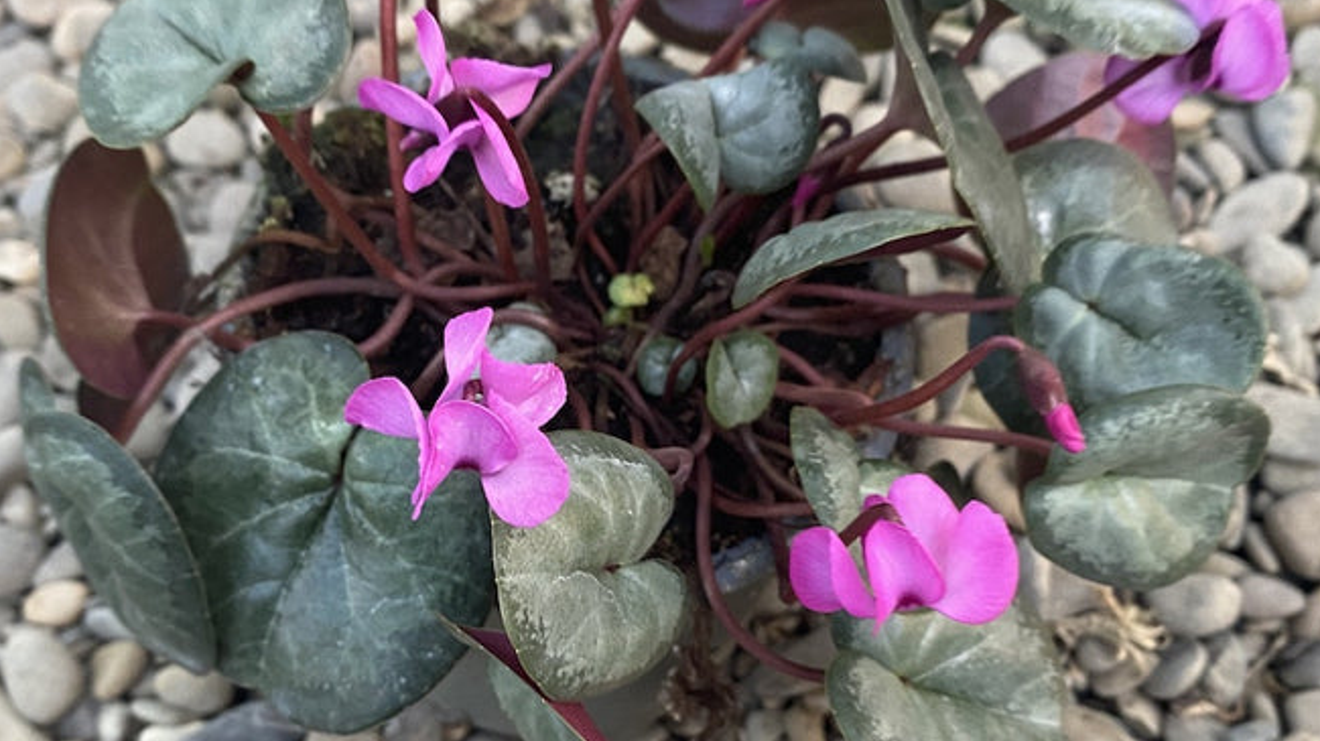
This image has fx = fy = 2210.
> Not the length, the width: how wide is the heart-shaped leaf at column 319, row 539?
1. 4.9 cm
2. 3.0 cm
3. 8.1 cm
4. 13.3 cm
1
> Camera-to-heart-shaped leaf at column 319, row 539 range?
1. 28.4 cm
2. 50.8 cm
1
